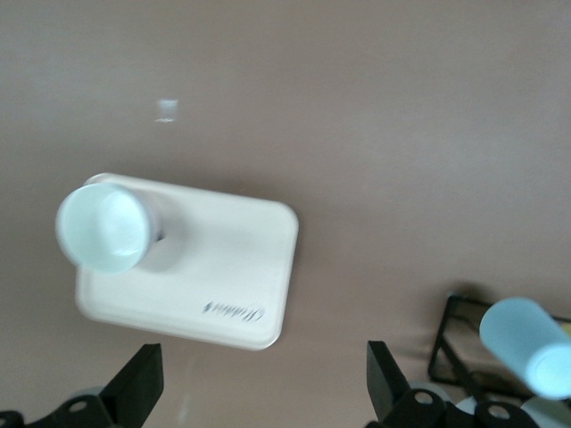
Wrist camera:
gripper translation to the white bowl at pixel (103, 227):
0.251 meters to the left, 0.020 meters up, 0.323 meters forward
